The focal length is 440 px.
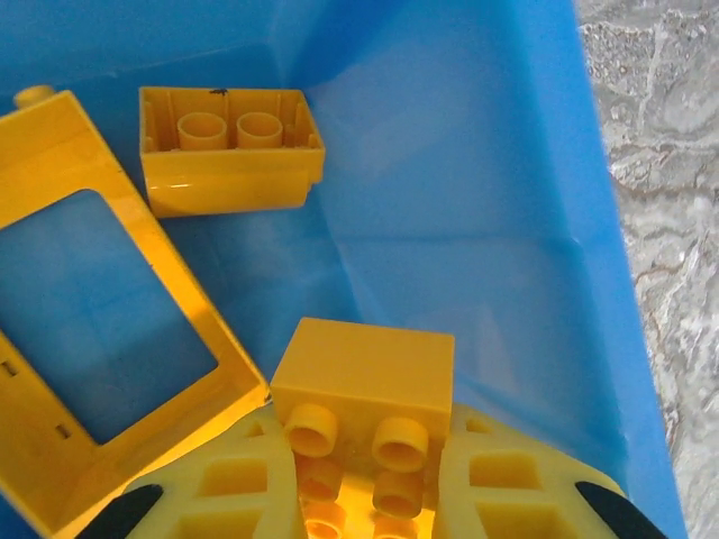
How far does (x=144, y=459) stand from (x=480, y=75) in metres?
0.126

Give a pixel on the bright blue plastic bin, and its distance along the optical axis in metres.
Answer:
[528,225], 0.071 metres

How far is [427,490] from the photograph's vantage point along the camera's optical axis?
0.212ft

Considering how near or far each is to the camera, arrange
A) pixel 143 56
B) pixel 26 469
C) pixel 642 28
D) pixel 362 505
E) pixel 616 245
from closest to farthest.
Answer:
pixel 616 245 → pixel 362 505 → pixel 26 469 → pixel 143 56 → pixel 642 28

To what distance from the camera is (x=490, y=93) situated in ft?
0.222

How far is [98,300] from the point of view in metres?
0.135

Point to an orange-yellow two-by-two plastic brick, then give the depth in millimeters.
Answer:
(365, 376), 75 millimeters

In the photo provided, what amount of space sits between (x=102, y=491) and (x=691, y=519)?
0.985 feet

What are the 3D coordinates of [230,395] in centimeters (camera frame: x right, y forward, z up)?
(-3.9, 13.1, -3.8)

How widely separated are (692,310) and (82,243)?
28.8 centimetres

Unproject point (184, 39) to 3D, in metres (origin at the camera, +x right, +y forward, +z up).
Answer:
(-0.055, 0.137, 0.072)

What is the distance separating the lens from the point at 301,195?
0.451 feet

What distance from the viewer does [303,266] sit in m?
0.157

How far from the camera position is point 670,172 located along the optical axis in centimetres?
22.5

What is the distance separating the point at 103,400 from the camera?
0.138 m

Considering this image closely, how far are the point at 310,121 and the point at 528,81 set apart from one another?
0.079 meters

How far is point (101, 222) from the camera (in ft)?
0.445

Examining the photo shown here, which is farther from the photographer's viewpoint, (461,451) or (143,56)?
(143,56)

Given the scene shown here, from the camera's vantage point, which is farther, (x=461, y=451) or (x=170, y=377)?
(x=170, y=377)
